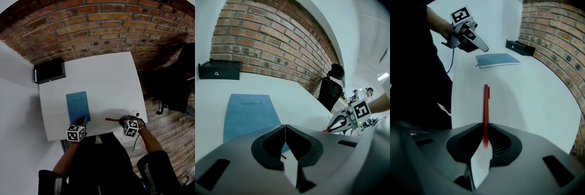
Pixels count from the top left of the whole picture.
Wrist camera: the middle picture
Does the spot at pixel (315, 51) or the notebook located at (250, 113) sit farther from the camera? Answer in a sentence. For the spot at pixel (315, 51) versus the notebook located at (250, 113), the deeper object is the spot at pixel (315, 51).
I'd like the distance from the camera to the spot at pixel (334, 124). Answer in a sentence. From the viewpoint of this photo, the spot at pixel (334, 124) is 25.1 cm away.
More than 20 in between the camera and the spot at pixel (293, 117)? no
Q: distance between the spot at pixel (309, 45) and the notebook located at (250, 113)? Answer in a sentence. The vector from the spot at pixel (309, 45) to the notebook located at (250, 113) has a length of 73.4 cm.
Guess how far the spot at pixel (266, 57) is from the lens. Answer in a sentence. In this image, the depth of the spot at pixel (266, 57) is roughly 36.1 cm.
